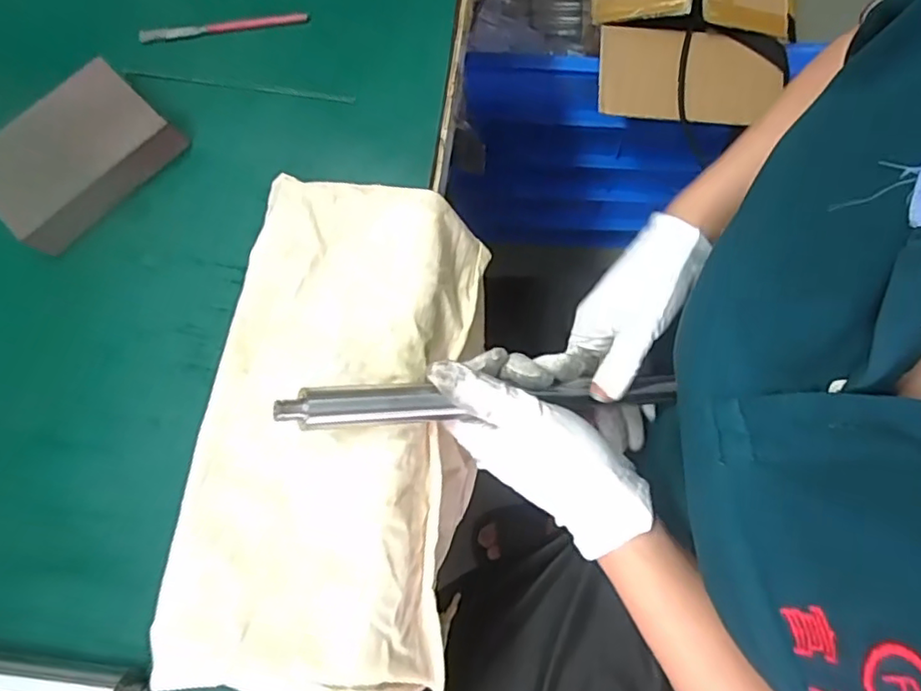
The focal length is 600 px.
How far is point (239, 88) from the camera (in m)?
0.369
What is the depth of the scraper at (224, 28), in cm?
38.2
